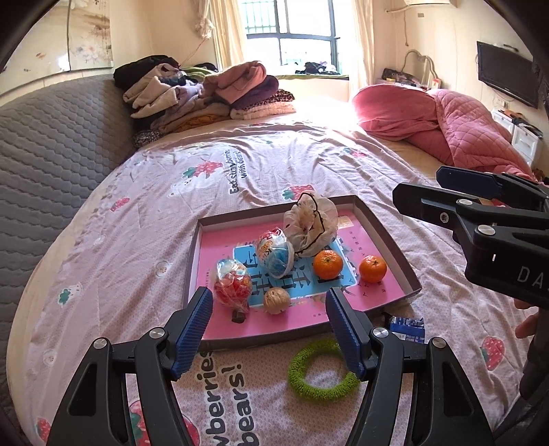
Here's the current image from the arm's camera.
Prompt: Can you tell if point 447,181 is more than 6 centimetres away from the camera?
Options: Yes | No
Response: Yes

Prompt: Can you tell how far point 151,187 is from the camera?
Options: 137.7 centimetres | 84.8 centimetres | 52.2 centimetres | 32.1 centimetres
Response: 52.2 centimetres

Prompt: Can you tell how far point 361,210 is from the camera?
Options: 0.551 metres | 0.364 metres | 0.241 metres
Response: 0.364 metres

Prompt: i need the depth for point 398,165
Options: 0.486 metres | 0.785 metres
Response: 0.486 metres

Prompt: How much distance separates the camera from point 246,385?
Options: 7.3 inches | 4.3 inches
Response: 7.3 inches

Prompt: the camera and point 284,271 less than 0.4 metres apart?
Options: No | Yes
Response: Yes

